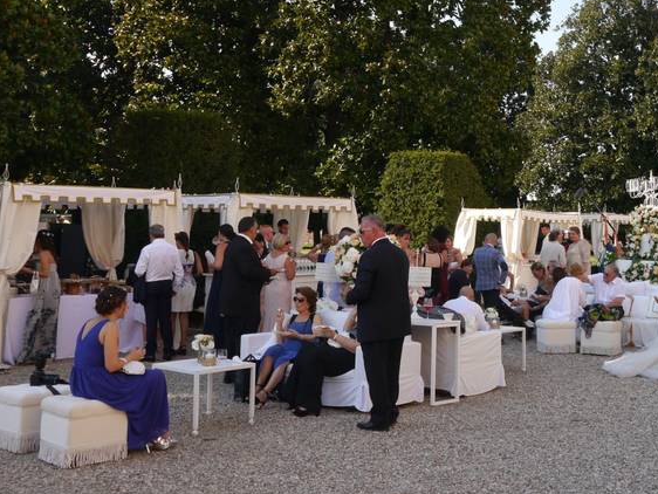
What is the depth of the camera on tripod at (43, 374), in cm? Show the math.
Opposite edges: (50, 355), (50, 391)
Physical size ≈ 27.2 cm
Size in the image = 391 - 355 = 36 px
Focal length ≈ 920 px
Depth = focal length × physical size / size in the image = 920 × 27.2 / 36 = 695.1 cm
